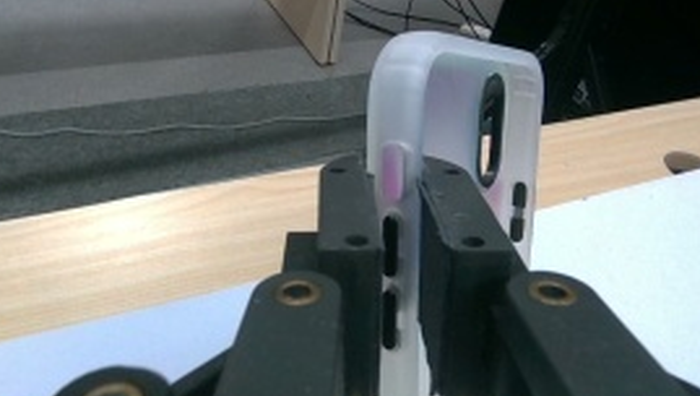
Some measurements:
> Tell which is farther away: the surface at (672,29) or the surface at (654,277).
surface at (672,29)
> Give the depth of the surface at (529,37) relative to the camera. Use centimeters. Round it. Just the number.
151
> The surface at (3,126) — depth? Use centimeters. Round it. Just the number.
136
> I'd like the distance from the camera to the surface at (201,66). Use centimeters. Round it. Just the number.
170
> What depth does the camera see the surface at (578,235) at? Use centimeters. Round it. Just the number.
34
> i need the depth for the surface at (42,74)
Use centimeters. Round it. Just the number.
155
